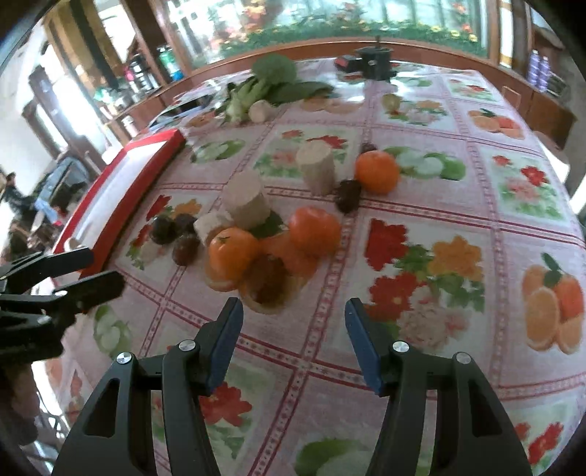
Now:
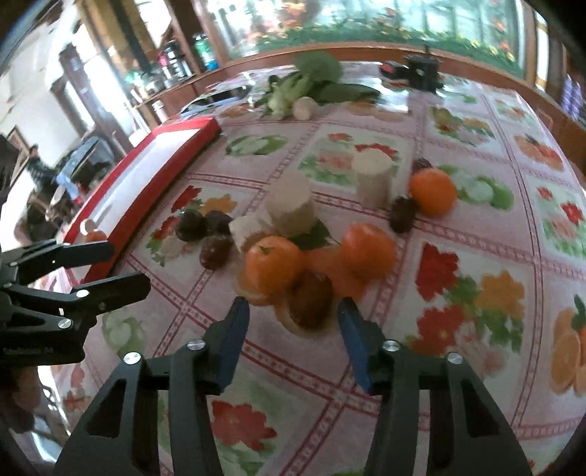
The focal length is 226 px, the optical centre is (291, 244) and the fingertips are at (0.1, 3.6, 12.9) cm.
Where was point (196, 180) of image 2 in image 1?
[166, 189]
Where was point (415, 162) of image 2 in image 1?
[362, 147]
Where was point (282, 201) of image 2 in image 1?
[235, 197]
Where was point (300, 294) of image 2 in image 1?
[256, 276]
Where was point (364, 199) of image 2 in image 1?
[311, 187]
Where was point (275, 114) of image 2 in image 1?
[233, 120]
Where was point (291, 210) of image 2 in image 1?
[243, 204]
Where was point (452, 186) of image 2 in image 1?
[395, 164]
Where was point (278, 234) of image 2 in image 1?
[236, 226]
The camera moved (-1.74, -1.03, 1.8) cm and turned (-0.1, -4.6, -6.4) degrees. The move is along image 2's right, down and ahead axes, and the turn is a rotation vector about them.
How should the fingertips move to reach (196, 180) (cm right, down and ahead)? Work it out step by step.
Match in image 1: (166, 189)
Lens distortion: too large to triangulate
Depth by eye ≈ 23.9 cm
Right of the camera ≈ -11.0 cm
Down from the camera ≈ -7.4 cm
Offset = (right, down, depth) − fingertips = (-11.0, -7.4, 23.9) − (0.1, 3.6, 12.9) = (-11.1, -11.0, 11.0) cm
Between the fingers? no
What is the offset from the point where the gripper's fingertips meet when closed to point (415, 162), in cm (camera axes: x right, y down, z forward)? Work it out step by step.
Match in image 1: (362, 147)
Lens distortion: too large to triangulate
Depth by eye ≈ 16.3 cm
Right of the camera ≈ 10.7 cm
Down from the camera ≈ -7.0 cm
Offset = (right, down, depth) − fingertips = (10.7, -7.0, 16.3) − (0.1, 3.6, 12.9) = (10.6, -10.6, 3.4) cm
Between the fingers? no
